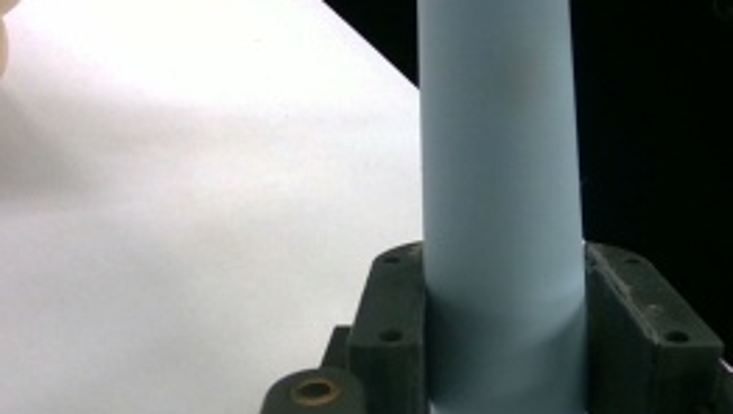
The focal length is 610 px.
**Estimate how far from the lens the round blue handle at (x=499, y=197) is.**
8.3cm.

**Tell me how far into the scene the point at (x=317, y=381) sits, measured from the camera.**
7.2cm.

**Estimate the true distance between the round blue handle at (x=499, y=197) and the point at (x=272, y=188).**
21.2cm.

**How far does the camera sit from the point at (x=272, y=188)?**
28.7cm.

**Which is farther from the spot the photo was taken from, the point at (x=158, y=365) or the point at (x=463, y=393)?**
The point at (x=158, y=365).

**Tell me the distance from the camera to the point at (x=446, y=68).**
8.6cm.

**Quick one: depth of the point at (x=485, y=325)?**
8.4cm.

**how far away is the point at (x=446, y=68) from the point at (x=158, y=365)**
13.6cm.

